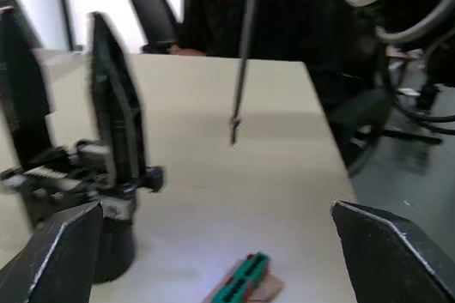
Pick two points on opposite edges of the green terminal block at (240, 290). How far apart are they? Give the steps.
Real size ≈ 1.3 cm
Edges: (227, 281), (248, 296)
Size in the image = √((248 - 227)² + (296 - 281)²) = 26 px
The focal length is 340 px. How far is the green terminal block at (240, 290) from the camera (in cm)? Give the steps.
Distance = focal length · real size / size in the image = 340 · 1.3 / 26 = 17.0 cm
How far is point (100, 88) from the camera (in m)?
0.139
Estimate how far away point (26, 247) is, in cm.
7.1
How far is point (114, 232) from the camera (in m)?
0.186
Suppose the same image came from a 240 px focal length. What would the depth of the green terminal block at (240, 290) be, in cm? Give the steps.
Distance = focal length · real size / size in the image = 240 · 1.3 / 26 = 12.0 cm
